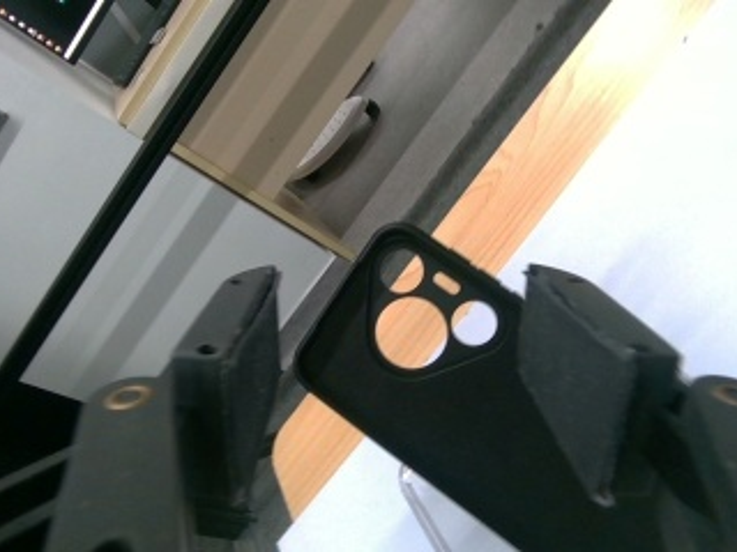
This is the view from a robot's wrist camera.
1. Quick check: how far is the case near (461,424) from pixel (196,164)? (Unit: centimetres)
It comes to 114.8 centimetres.
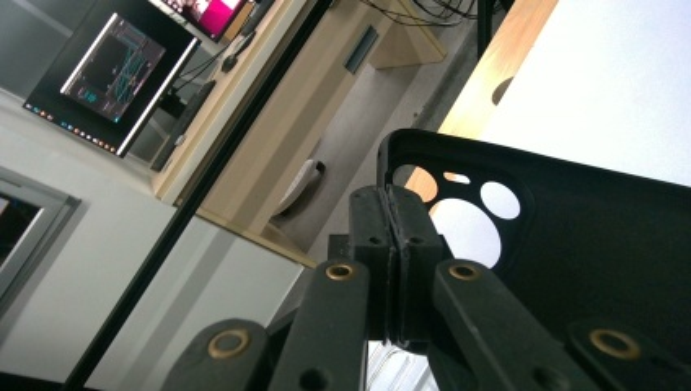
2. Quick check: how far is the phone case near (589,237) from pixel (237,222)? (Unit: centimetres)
It comes to 136.1 centimetres.
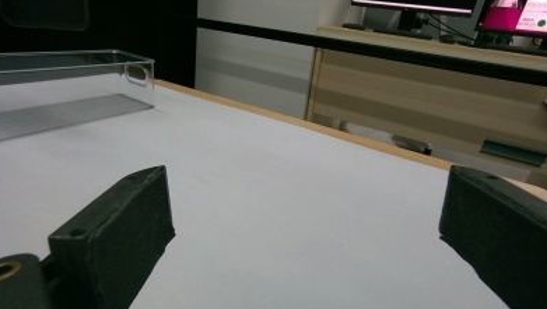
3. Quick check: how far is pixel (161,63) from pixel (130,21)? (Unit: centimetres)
It comes to 23.3 centimetres.
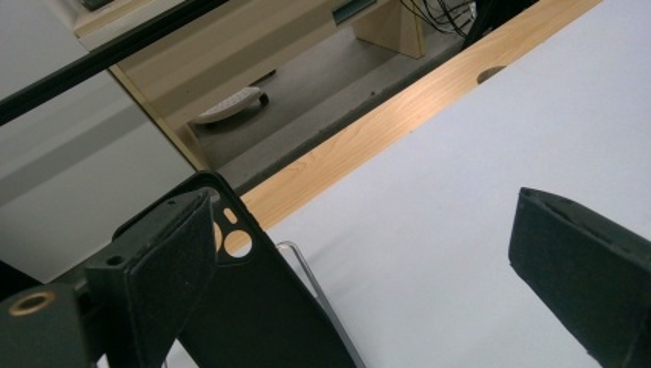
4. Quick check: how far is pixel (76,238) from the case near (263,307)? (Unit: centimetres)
It comes to 139.6 centimetres.
